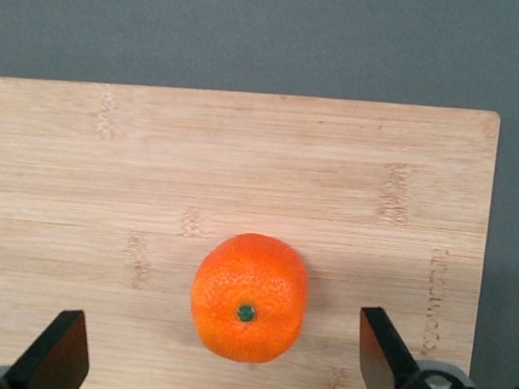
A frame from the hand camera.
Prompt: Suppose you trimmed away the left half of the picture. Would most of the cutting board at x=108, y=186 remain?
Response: no

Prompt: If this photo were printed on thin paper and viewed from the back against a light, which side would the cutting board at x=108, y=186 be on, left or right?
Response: right

